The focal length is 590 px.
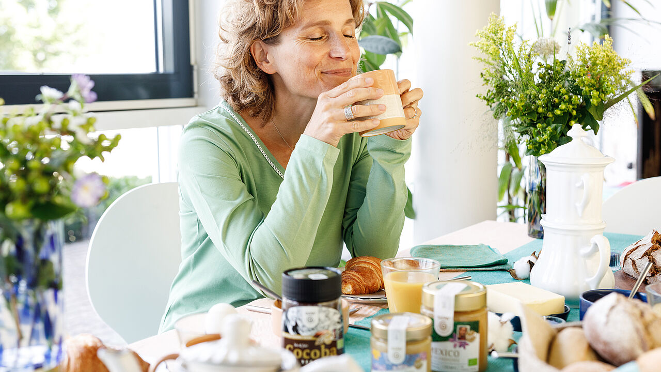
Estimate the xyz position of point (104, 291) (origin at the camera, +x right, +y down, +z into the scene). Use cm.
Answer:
(-57, 26, 148)

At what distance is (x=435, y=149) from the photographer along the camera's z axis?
7.52ft

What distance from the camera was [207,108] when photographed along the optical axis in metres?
2.45

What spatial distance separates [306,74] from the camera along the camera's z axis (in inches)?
53.5

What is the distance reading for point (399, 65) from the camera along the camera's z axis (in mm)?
3480

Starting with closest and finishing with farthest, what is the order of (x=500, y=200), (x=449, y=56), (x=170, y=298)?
(x=170, y=298)
(x=449, y=56)
(x=500, y=200)

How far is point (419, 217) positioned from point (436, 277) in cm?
149

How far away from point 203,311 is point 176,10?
1467 millimetres

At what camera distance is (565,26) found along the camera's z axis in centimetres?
440

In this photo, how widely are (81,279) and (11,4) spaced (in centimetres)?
129

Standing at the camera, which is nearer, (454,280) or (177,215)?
(454,280)

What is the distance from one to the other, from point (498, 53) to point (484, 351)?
0.96 metres

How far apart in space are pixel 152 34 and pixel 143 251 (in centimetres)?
111

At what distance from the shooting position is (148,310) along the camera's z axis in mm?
1535

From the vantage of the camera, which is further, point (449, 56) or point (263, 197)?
point (449, 56)

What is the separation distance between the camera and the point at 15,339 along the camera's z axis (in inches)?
23.6

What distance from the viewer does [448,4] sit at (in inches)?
85.9

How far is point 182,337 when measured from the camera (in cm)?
72

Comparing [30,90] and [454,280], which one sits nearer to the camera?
[454,280]

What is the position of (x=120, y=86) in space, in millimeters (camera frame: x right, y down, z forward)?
(-751, -356, 2115)

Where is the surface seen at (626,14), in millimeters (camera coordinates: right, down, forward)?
(2527, -1460, 5043)

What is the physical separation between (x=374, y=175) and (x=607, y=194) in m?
3.63

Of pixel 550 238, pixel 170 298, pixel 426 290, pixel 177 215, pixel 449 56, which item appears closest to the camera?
pixel 426 290
